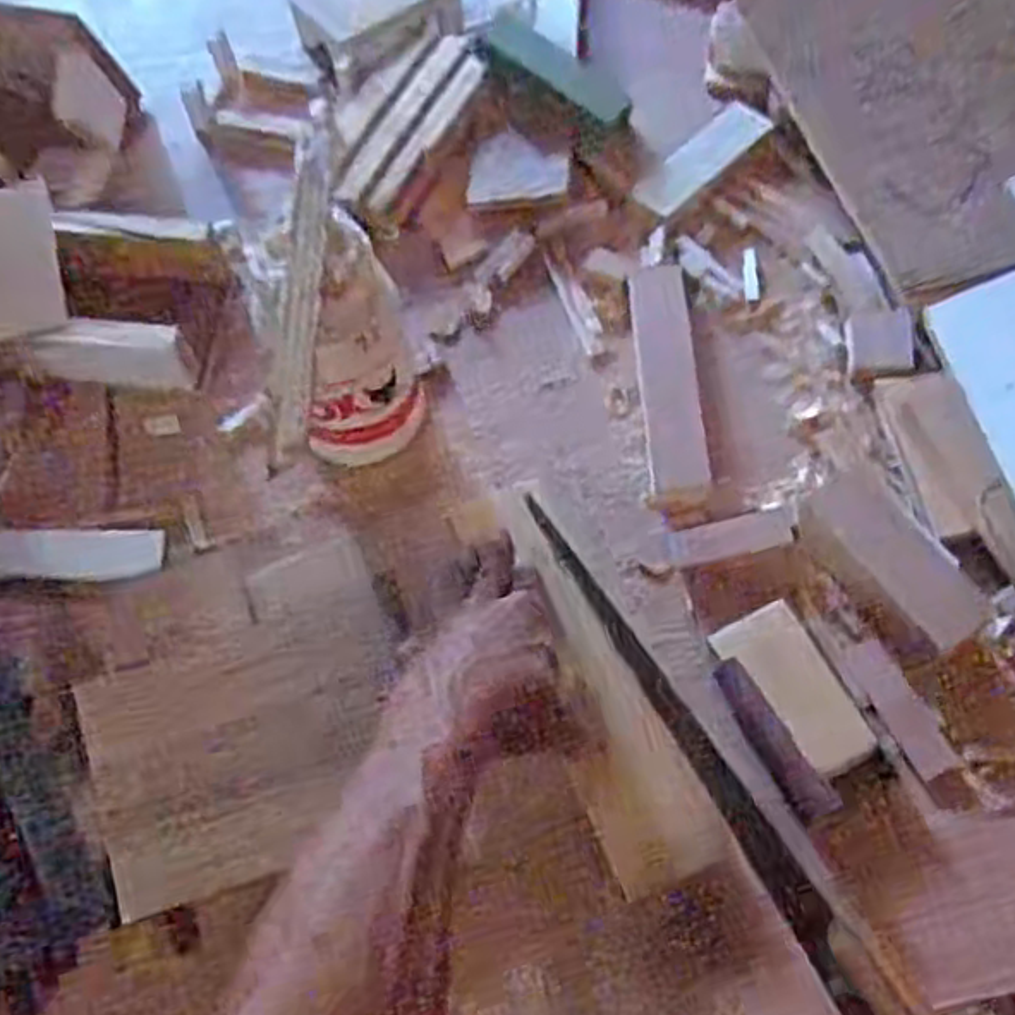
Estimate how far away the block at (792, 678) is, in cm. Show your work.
Edge pixels: (743, 616), (852, 768)
True size ≈ 10.2 cm
Apparent size = √((852 - 743)² + (768 - 616)²) = 187 px
Focal length ≈ 1030 px
Depth = focal length × true size / apparent size = 1030 × 10.2 / 187 = 56.2 cm
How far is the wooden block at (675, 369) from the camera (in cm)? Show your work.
Edge pixels: (651, 266), (685, 501)
True size ≈ 15.3 cm
Apparent size = √((685 - 651)² + (501 - 266)²) = 237 px
Depth = focal length × true size / apparent size = 1030 × 15.3 / 237 = 66.5 cm
